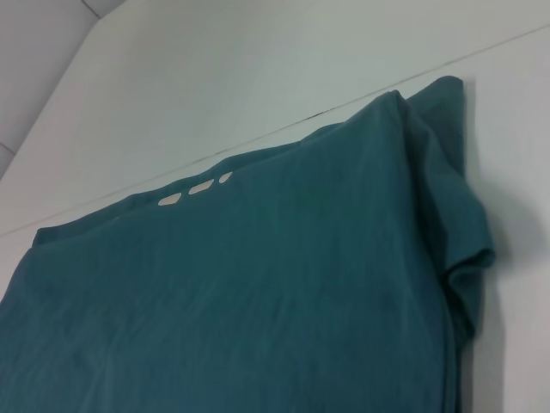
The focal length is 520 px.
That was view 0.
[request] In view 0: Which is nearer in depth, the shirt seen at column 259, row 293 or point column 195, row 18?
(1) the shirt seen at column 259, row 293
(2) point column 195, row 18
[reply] (1) the shirt seen at column 259, row 293
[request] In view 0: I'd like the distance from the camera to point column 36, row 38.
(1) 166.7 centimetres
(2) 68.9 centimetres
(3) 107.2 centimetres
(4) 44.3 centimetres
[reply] (3) 107.2 centimetres
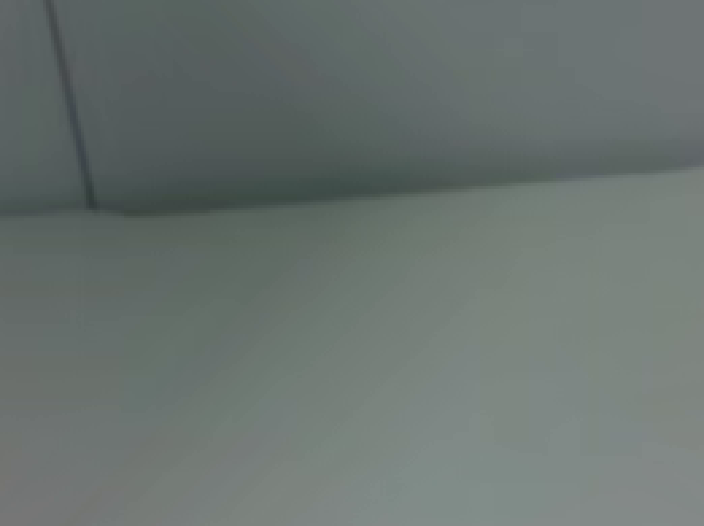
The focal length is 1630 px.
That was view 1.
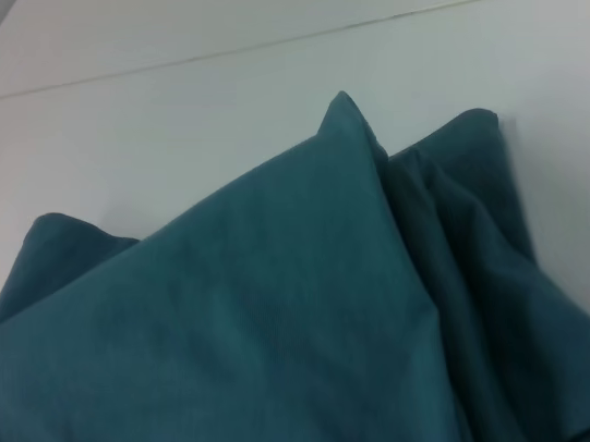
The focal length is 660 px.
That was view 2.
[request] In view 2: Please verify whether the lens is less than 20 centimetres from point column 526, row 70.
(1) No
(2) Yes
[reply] (1) No
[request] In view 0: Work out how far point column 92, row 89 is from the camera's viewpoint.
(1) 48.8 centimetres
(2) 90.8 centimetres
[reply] (2) 90.8 centimetres
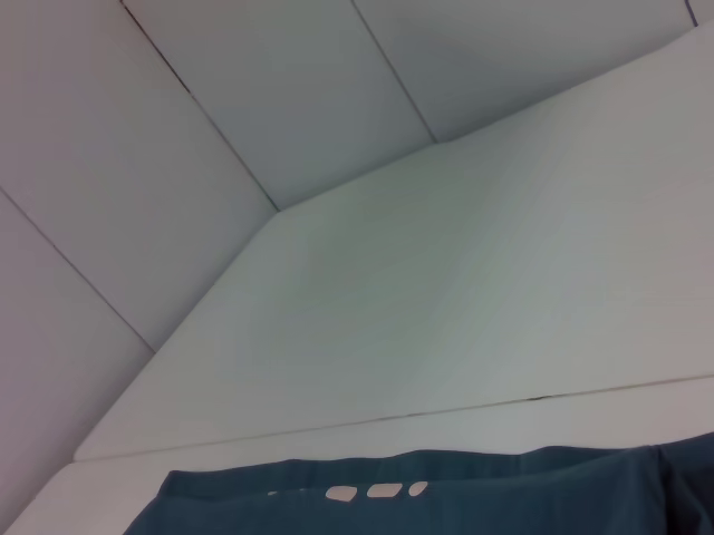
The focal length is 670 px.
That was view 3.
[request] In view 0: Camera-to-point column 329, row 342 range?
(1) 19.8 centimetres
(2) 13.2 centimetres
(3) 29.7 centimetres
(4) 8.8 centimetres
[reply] (3) 29.7 centimetres
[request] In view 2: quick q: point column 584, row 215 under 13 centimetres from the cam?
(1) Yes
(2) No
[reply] (2) No
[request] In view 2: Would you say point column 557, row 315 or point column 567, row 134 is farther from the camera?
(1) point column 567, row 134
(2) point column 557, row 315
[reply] (1) point column 567, row 134
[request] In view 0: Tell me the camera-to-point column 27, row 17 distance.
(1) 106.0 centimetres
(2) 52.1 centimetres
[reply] (1) 106.0 centimetres
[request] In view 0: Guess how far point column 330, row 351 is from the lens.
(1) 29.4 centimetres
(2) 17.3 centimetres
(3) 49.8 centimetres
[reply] (1) 29.4 centimetres
